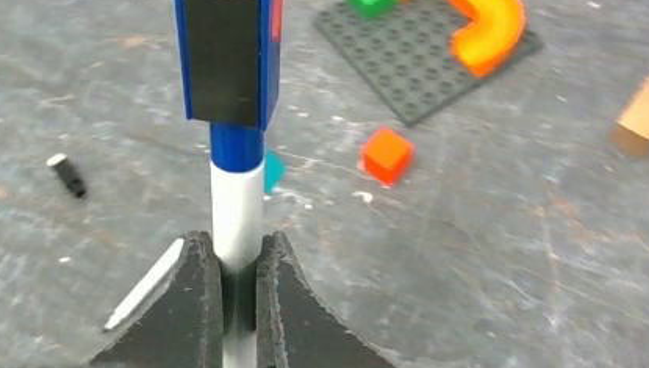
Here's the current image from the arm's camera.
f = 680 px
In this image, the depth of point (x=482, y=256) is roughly 18.2 in.
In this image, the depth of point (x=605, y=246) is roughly 18.2 in.
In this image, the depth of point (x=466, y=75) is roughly 20.3 in.
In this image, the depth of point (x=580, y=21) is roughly 21.6 in.
